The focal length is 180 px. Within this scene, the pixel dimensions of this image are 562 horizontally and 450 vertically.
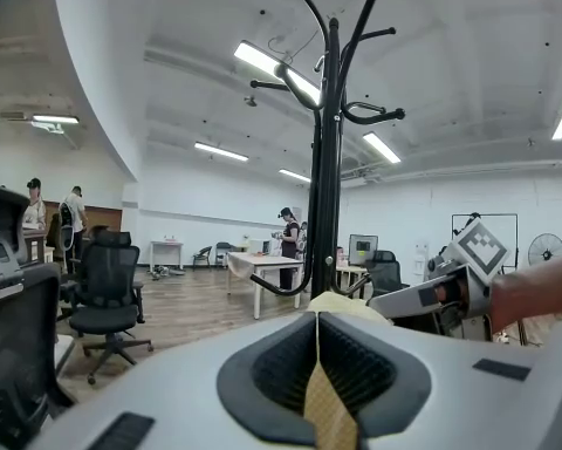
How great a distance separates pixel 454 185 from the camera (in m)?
2.768

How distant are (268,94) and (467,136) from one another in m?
4.299

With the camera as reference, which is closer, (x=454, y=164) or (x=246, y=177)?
(x=454, y=164)

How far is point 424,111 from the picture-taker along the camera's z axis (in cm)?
231.8

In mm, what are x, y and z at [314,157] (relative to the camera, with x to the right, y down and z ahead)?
(56, -120, 297)

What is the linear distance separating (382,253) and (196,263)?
457.1 cm

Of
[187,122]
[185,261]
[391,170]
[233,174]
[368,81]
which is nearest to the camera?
[368,81]

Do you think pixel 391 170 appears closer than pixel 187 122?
No

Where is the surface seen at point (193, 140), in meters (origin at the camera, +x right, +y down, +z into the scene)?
(-2.154, -2.032, 3.959)

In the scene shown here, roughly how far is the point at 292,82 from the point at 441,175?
452.6 centimetres

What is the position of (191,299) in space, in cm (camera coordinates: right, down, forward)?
(-145.4, 115.9, 261.0)

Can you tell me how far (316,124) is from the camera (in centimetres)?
29.5

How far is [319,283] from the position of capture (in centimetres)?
26.3

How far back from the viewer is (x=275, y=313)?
2355mm

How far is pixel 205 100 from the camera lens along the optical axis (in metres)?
2.839

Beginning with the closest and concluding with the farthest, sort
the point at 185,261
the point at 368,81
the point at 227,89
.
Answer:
the point at 368,81
the point at 227,89
the point at 185,261

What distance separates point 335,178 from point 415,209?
4.552 metres

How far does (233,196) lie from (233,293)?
3033 millimetres

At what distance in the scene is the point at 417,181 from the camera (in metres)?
3.553

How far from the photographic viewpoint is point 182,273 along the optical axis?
13.018ft

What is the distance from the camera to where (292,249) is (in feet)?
9.980

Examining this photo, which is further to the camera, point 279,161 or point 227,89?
point 279,161

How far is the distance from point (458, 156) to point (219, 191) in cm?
617.2
